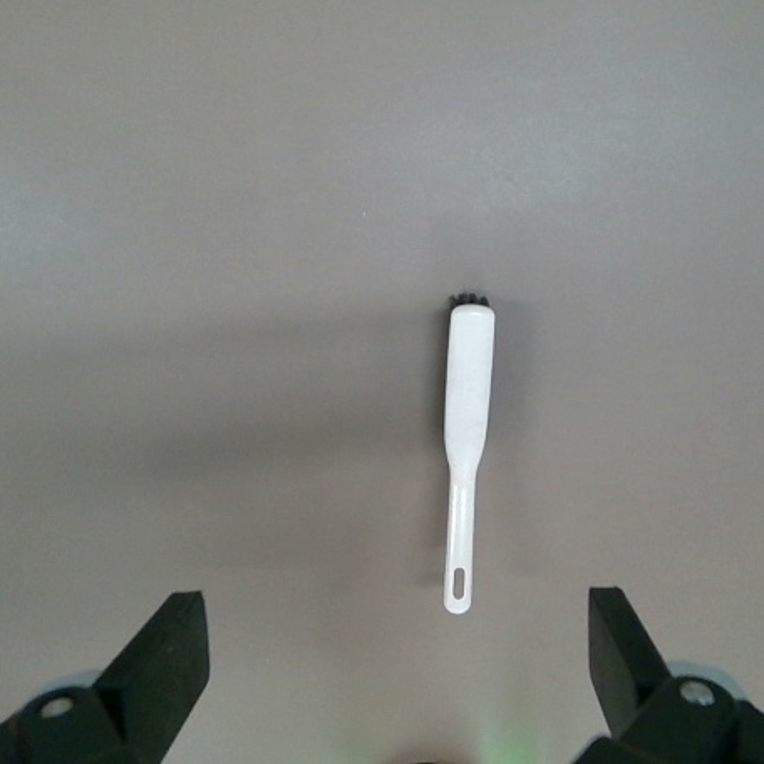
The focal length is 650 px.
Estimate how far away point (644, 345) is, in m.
0.621
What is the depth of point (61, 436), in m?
0.637
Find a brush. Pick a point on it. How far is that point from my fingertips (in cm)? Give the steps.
Where the fingertips would meet: pixel (398, 600), depth ≈ 16.4 cm
Brush: pixel (468, 446), depth ≈ 59.1 cm
Forward = object depth − fingertip depth = 59.1 − 16.4 = 42.7 cm
Right of the fingertips ≈ 3.5 cm
Down from the fingertips ≈ 1.5 cm
Total distance = √(forward² + right² + down²) = √(42.7² + 3.5² + 1.5²) = 42.9 cm
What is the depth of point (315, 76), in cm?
56.7
